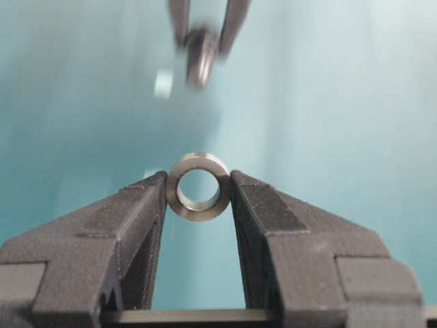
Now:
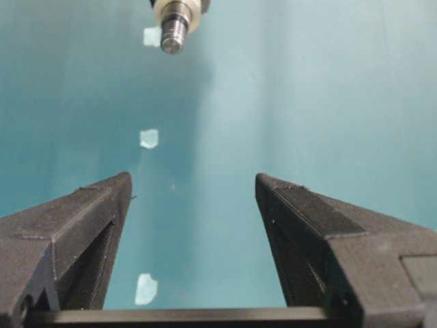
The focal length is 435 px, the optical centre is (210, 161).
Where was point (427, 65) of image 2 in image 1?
[416, 142]
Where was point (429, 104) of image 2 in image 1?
[420, 178]
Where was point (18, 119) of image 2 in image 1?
[23, 150]
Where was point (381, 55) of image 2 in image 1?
[375, 128]
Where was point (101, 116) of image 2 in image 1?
[107, 155]
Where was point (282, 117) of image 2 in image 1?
[282, 175]
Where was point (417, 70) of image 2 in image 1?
[408, 145]
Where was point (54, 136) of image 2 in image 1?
[57, 169]
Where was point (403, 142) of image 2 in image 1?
[396, 210]
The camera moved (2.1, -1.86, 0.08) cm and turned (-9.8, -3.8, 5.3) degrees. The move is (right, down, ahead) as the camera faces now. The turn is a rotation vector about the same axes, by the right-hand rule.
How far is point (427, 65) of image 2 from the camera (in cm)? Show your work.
Same point in image 1: (416, 142)
Lens distortion: small
With the camera's turn undone = (416, 142) rotated by (9.8, 3.8, -5.3) degrees = (452, 42)
Shift in x = 452 − 427 = 25 px
Pixels from centre = 452 − 210 = 242 px
Depth = (focal length × move right − pixels from centre × move ahead) / shift = (435 × 2.1 − 242 × 0.08) / 25 = (913.5 − 19.36) / 25 = 894.14 / 25 = 35.8 cm
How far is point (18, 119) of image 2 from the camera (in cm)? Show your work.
Same point in image 1: (23, 150)
Lens distortion: small
With the camera's turn undone = (23, 150) rotated by (9.8, 3.8, -5.3) degrees = (50, 92)
Shift in x = 50 − 18 = 32 px
Pixels from centre = 50 − 210 = -160 px
Depth = (focal length × move right − pixels from centre × move ahead) / shift = (435 × 2.1 − (-160) × 0.08) / 32 = (913.5 − (-12.8)) / 32 = 926.3 / 32 = 28.9 cm
